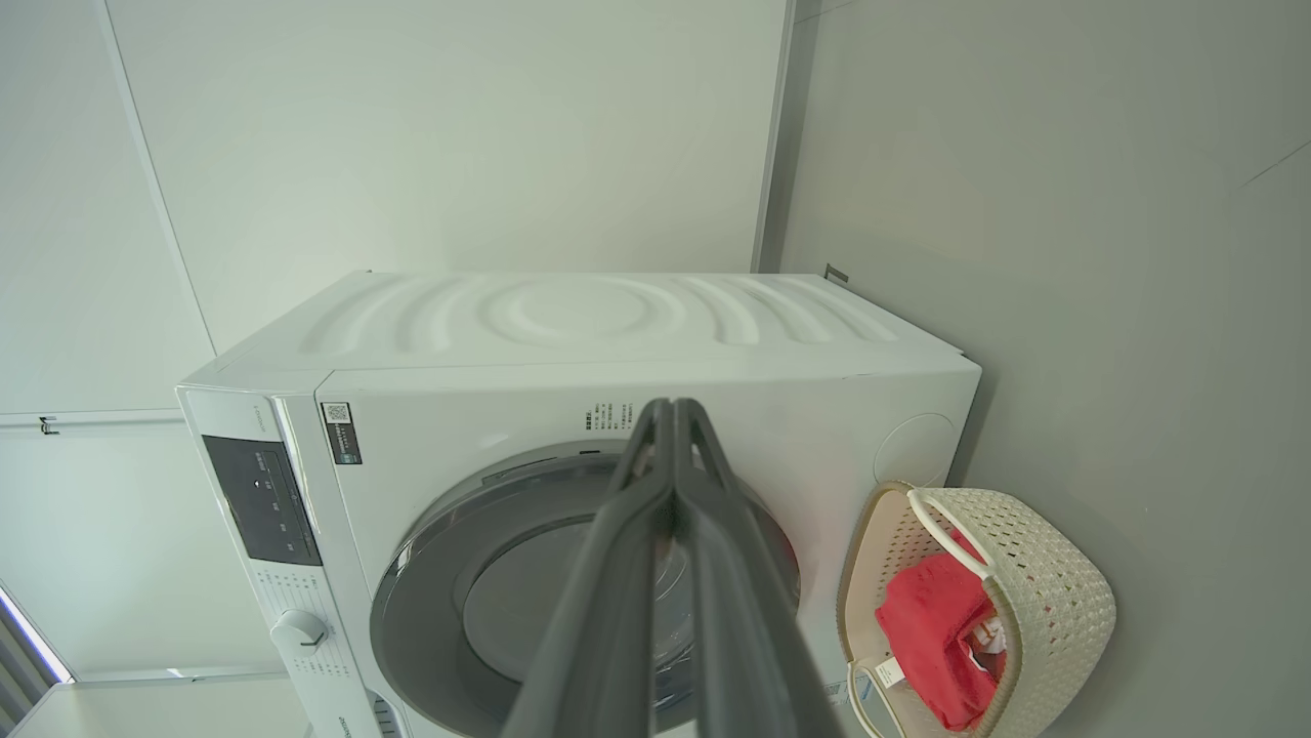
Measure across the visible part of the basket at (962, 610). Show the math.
Actual size: about 23.3 cm
Endpoints: (838, 610), (1114, 610)
Size in the image = 1114 - 838 = 276 px
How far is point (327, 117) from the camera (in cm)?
77.0
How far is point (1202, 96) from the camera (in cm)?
25.9
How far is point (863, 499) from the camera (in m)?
0.480
